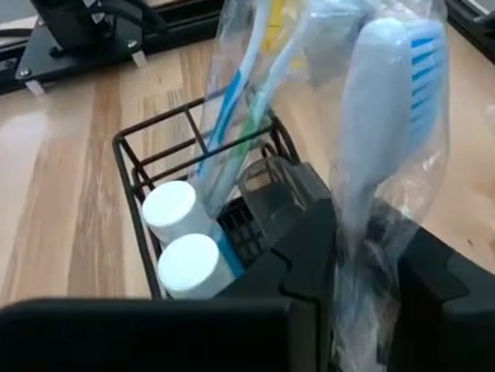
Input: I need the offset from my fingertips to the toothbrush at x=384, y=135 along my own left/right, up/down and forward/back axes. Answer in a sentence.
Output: 0.003 metres to the right, 0.030 metres up and 0.024 metres back to get there.
